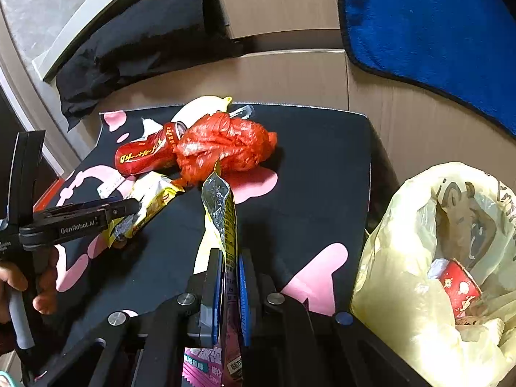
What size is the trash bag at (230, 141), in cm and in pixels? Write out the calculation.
Actual size ~ 9.4 cm
Edge pixels: (176, 156), (267, 131)
Size in pixels = sqrt((267 - 176)**2 + (156 - 131)**2) = 94 px
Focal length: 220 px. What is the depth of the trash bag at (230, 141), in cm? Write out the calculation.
Distance from the camera = focal length * actual size / size in pixels = 220 * 9.4 / 94 = 22.0 cm
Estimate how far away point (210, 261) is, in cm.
10.4
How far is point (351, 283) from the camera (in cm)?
13.9
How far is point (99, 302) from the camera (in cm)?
19.2
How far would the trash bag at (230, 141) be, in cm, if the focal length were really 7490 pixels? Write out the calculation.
Distance from the camera = focal length * actual size / size in pixels = 7490 * 9.4 / 94 = 749.0 cm
